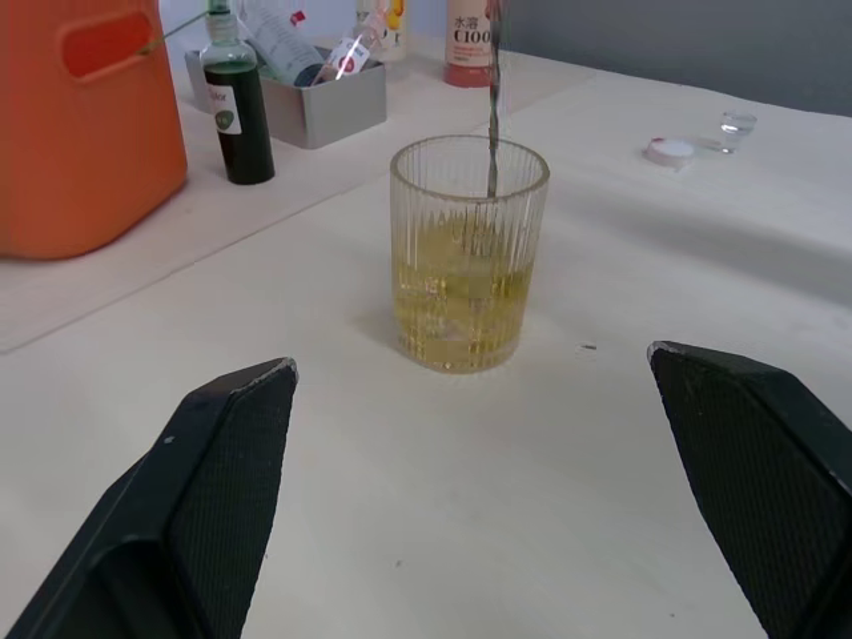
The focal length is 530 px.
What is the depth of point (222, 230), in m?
0.364
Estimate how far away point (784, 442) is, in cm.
6.4
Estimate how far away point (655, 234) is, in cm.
35.8
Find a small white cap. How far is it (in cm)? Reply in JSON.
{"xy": [672, 153], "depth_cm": 44.2}
